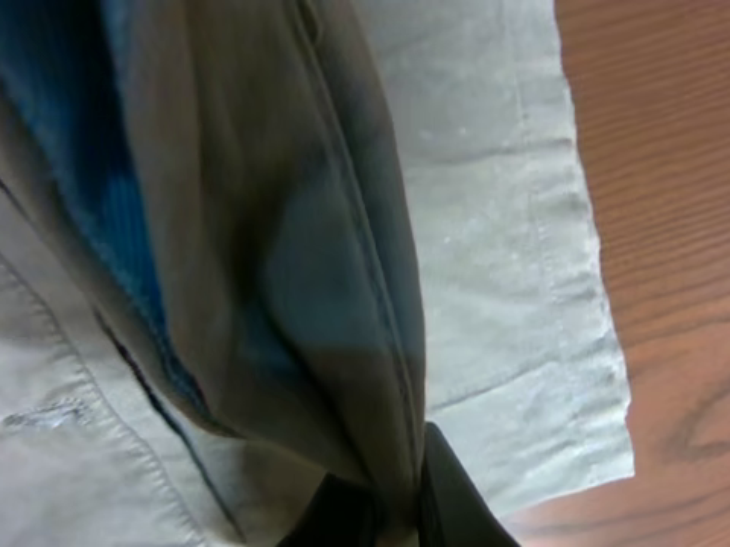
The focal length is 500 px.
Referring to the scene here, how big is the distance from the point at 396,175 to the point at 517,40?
6.9 cm

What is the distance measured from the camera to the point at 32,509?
0.605 ft

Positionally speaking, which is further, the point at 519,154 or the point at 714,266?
the point at 714,266

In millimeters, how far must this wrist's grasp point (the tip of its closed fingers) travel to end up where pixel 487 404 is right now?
121

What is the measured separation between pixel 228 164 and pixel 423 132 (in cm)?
6.9

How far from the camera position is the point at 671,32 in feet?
0.627

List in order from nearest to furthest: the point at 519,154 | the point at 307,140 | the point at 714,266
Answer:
the point at 307,140 < the point at 519,154 < the point at 714,266

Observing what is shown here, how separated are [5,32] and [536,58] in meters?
0.173

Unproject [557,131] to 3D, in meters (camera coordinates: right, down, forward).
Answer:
(0.075, -0.055, 0.187)

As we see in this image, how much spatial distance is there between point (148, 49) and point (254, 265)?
0.073m

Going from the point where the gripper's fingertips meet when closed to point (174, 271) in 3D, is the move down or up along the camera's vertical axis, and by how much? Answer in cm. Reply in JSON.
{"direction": "up", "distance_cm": 3.5}

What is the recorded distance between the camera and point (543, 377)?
0.206 metres

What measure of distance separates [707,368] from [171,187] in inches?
9.52

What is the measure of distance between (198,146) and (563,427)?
0.610 ft

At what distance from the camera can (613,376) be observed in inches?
8.35

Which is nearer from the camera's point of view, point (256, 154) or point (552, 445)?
point (256, 154)

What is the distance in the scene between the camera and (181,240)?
0.166 m

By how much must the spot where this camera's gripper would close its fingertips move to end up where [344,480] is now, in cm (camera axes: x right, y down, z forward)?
(-0.8, -0.3, -2.2)

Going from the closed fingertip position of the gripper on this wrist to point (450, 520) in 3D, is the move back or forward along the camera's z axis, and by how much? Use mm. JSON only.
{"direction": "back", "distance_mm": 34}

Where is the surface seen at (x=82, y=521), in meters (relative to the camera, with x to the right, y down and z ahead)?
(-0.104, 0.092, 0.187)

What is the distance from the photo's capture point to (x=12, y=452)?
18.0cm

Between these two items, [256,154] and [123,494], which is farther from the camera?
[123,494]

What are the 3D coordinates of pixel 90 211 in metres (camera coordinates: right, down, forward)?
(-0.088, -0.020, 0.163)

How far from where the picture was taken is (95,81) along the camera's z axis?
0.511 feet

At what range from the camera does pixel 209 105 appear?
0.530ft

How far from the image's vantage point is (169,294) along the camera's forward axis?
0.553ft

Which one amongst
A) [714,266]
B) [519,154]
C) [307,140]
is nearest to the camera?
[307,140]
